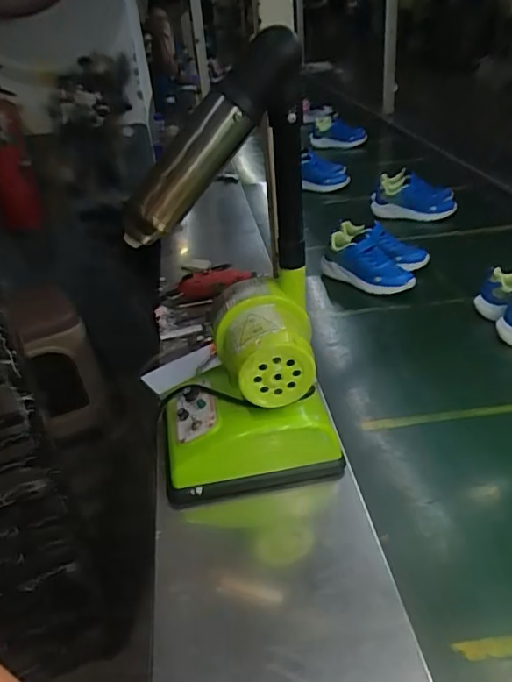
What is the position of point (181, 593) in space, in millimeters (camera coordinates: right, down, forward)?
(-82, 279, 601)

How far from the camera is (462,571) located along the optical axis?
0.633 m

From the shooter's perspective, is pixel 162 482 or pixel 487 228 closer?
pixel 162 482

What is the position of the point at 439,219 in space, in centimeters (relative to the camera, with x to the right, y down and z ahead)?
(49.3, -32.6, 145.9)

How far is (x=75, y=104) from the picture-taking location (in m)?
1.606

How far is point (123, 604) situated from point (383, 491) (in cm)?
85.5

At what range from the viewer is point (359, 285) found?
3.902 feet

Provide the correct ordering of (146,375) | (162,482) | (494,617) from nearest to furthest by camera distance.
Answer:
(494,617)
(162,482)
(146,375)

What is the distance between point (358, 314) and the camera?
1123mm

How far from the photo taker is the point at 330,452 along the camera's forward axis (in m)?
0.715

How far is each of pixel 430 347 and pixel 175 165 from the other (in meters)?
0.650

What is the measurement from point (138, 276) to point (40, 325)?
1.614ft

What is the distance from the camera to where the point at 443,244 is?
1303 millimetres

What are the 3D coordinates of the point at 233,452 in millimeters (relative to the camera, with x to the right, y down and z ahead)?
(-28, 142, 690)

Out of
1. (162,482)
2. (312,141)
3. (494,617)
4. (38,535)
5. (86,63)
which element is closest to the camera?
(494,617)

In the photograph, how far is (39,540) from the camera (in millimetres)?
1153

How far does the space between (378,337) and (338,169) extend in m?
0.855

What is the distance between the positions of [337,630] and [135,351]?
1.805 m

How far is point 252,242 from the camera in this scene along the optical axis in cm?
142.9

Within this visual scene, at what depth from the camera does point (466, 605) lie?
23.63 inches

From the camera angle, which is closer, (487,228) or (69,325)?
(487,228)

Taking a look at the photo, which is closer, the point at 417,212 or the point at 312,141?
the point at 417,212

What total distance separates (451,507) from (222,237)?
3.264 ft
